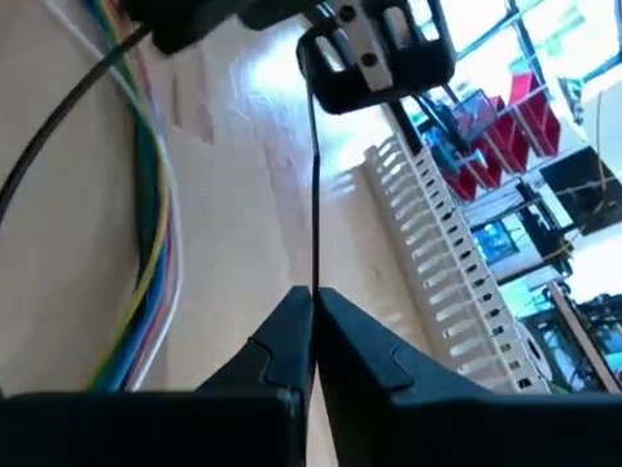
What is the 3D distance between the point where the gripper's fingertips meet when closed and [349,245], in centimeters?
19.6

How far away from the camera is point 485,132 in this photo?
3620 millimetres

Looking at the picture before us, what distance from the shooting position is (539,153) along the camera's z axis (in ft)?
11.589

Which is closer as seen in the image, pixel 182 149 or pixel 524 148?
pixel 182 149

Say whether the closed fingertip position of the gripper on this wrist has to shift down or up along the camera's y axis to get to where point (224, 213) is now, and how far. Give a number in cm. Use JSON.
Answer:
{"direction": "up", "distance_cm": 2.9}

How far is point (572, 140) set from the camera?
3.456 metres

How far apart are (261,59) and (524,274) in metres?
3.504

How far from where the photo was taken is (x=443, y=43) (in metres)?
0.155

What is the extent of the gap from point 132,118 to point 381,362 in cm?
16.5

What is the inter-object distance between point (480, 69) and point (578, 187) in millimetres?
1245

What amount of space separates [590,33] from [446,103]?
116.6cm

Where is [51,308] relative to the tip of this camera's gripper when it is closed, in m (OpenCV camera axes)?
(-0.076, 0.003, 0.004)

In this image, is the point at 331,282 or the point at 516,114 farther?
the point at 516,114

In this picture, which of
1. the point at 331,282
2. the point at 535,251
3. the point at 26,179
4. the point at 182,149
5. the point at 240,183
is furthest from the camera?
the point at 535,251

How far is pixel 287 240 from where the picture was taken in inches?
9.35

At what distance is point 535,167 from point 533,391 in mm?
3421

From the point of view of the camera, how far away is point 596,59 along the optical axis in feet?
11.432

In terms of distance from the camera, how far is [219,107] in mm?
253

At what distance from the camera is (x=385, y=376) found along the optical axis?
63 mm

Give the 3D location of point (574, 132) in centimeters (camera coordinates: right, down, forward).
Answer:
(205.2, -78.6, 344.4)

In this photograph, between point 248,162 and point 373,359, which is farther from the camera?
point 248,162

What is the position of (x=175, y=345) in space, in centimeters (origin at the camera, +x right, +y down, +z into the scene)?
(-4.7, 3.9, 14.2)

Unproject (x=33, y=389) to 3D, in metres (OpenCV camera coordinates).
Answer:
(-0.071, 0.040, 0.101)

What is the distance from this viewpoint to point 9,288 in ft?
0.352

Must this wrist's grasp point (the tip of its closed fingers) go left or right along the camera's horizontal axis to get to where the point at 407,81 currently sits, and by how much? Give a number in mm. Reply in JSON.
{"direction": "right", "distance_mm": 36}

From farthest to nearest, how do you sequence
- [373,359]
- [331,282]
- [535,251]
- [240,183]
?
[535,251], [331,282], [240,183], [373,359]

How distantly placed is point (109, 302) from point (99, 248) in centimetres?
2.0
